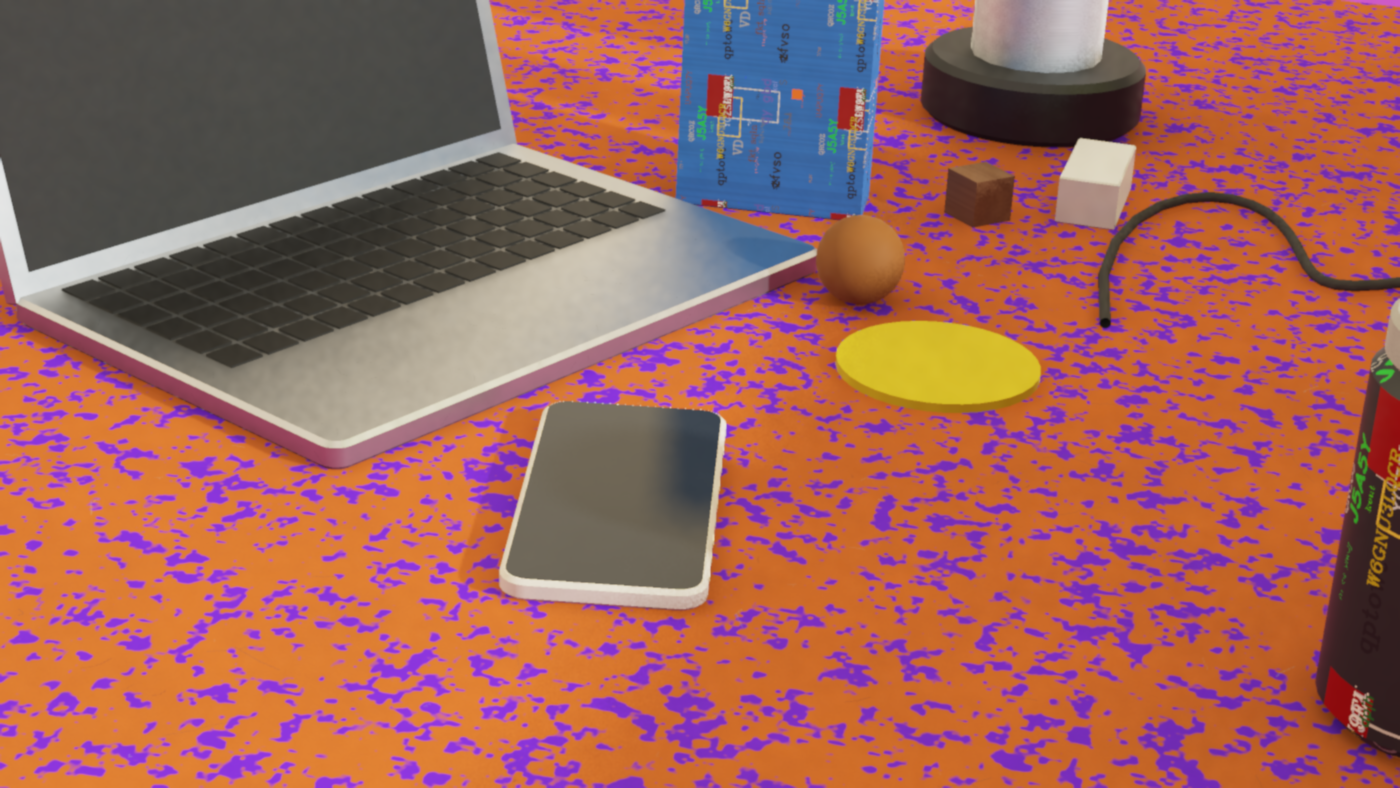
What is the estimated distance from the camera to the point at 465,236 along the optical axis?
1.115 meters

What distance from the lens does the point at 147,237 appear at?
1073 mm

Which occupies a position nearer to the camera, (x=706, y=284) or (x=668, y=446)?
(x=668, y=446)

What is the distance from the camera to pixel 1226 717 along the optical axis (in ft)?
2.591

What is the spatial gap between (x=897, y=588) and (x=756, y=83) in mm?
382

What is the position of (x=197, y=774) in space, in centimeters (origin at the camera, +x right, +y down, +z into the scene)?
(-15.1, 11.4, 73.3)

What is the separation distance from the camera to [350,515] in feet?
2.915

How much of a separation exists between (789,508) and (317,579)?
7.06 inches

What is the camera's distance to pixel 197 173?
109.2 centimetres

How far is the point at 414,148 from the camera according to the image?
3.892 feet

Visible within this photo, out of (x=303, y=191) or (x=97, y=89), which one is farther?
(x=303, y=191)

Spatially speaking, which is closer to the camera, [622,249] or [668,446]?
[668,446]

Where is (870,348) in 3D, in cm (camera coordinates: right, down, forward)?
(7.3, -1.9, 104.0)

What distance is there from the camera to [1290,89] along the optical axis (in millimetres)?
1425

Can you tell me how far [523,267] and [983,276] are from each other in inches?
8.49

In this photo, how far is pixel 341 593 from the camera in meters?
0.836

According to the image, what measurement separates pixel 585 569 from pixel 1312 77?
30.30 inches
